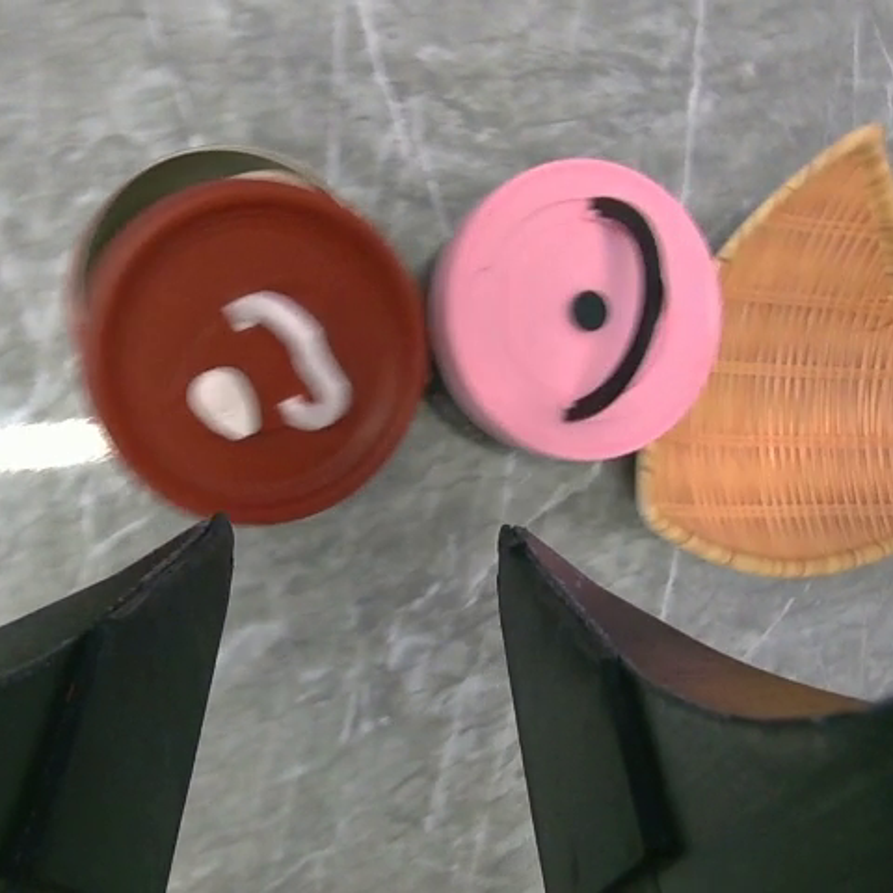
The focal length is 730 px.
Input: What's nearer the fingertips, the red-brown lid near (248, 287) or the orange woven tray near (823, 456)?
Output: the red-brown lid
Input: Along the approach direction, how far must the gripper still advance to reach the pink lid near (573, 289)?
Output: roughly 15.8 cm
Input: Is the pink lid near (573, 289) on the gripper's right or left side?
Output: right
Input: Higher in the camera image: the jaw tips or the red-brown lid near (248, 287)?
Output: the red-brown lid near (248, 287)
